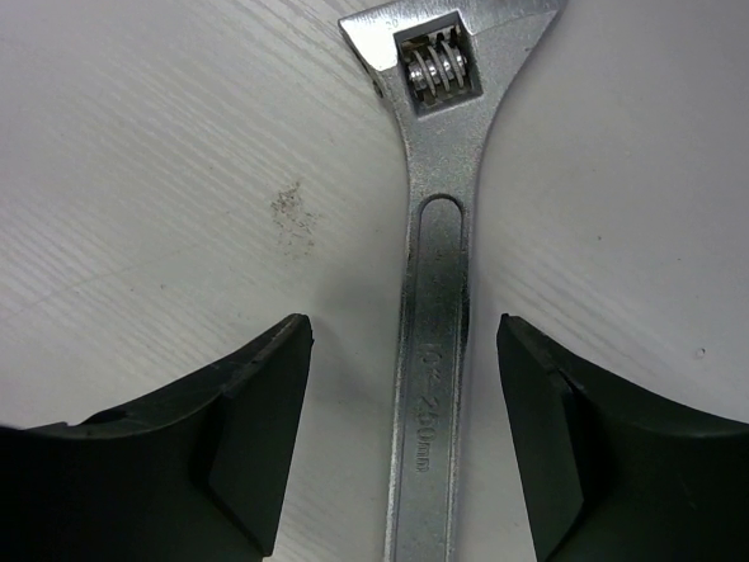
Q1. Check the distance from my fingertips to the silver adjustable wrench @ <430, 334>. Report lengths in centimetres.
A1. 1

